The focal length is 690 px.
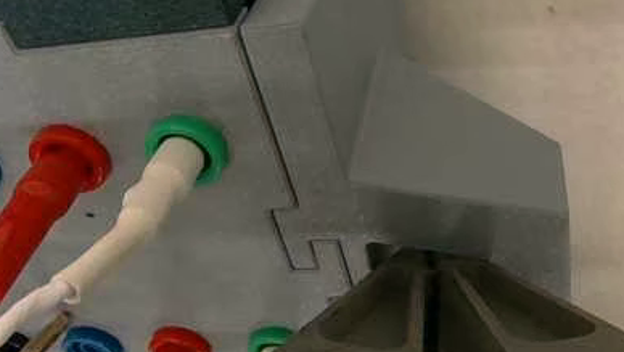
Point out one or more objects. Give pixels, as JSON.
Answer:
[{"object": "blue socket", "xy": [92, 346]}]

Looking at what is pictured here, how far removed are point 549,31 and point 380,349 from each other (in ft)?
0.412

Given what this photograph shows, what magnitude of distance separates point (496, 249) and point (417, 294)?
2.2cm

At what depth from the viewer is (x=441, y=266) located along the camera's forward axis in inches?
4.72

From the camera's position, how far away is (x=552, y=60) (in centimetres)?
18.6

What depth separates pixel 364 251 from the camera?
128 millimetres

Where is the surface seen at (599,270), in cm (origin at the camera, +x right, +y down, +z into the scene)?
(10.3, 3.4, 23.8)

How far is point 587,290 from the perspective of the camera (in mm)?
245

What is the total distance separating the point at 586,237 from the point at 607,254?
0.038 feet

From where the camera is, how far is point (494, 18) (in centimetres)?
18.1

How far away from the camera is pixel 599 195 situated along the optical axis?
8.46 inches

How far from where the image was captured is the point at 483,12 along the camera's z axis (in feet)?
0.593

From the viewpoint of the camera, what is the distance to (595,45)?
0.180 meters

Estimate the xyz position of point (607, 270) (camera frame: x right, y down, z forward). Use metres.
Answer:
(0.106, 0.034, 0.237)
